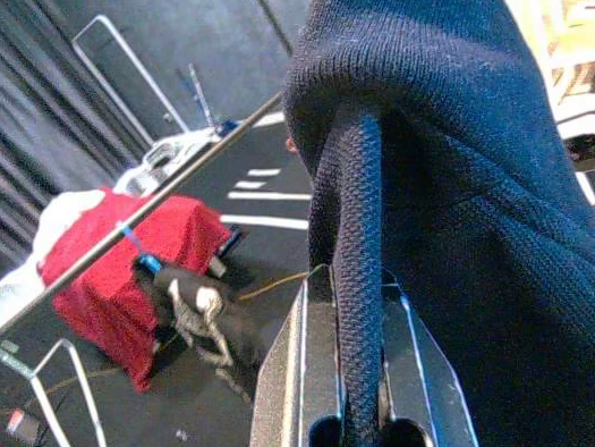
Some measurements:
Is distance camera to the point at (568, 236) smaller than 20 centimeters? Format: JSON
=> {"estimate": true}
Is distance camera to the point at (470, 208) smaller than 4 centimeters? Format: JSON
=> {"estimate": false}
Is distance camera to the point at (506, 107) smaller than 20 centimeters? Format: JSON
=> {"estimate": true}
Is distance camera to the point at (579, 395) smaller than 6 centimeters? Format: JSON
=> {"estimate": false}
